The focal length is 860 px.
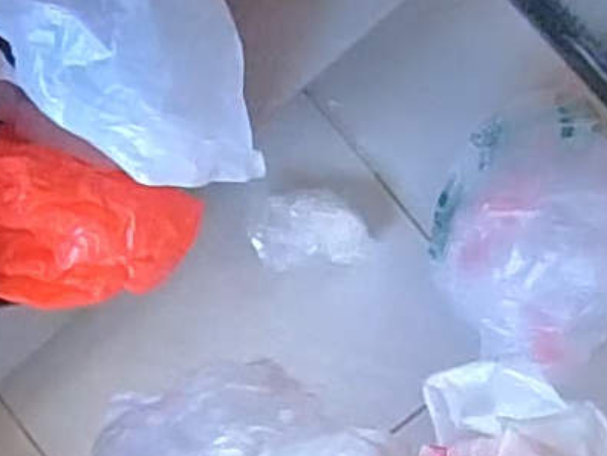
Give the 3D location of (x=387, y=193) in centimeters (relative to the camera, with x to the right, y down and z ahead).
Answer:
(7.3, -3.0, 74.4)

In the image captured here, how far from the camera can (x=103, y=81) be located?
370 mm

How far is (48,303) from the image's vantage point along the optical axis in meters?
0.517

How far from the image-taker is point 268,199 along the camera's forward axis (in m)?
0.736

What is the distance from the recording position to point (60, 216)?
465mm

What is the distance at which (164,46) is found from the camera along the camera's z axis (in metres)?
0.372

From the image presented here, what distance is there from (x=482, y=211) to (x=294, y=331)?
226 millimetres

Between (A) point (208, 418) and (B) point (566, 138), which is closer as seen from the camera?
(A) point (208, 418)

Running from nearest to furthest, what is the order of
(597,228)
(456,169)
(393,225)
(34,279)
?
(34,279) < (597,228) < (456,169) < (393,225)

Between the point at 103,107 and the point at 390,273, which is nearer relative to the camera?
the point at 103,107

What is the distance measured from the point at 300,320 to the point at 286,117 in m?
0.182

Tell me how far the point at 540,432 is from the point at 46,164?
0.287 metres

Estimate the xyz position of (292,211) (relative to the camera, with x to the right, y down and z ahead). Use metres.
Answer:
(-0.009, -0.013, 0.714)

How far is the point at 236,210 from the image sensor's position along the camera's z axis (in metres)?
0.750

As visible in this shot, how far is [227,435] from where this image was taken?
343 mm

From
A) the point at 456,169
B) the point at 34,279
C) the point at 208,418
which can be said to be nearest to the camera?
the point at 208,418

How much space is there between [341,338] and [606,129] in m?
0.299

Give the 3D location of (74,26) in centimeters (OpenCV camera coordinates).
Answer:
(-9.7, -8.5, 36.5)

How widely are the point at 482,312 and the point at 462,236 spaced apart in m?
0.059

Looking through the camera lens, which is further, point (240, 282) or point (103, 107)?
point (240, 282)

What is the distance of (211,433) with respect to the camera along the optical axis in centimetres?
34.5

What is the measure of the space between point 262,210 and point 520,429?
45.5cm

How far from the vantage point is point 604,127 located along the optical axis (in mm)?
595
